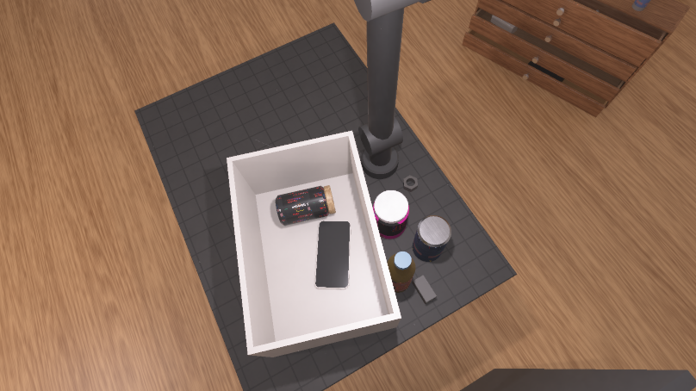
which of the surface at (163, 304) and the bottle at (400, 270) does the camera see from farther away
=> the surface at (163, 304)
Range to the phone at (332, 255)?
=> 86.6 centimetres
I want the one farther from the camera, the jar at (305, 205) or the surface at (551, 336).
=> the surface at (551, 336)
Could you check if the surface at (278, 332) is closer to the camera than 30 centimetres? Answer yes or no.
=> no
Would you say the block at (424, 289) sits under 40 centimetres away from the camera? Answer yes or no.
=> no
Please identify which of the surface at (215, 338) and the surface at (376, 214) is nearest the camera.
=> the surface at (376, 214)
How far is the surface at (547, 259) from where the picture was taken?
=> 152.1 centimetres
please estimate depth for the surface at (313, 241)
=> 89.0 centimetres
